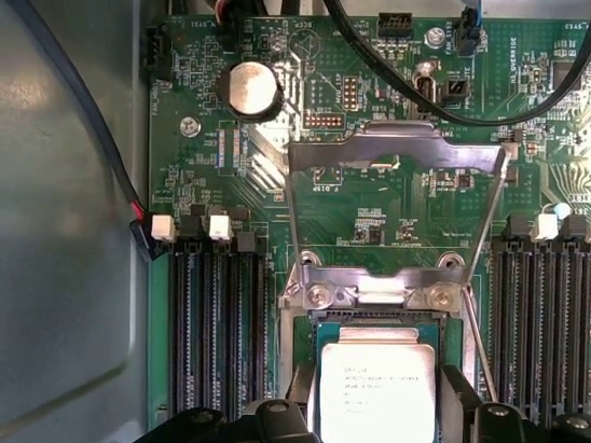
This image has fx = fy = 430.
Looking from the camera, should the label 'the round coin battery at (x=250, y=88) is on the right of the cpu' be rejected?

Yes

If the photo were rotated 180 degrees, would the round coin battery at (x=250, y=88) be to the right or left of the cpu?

Right

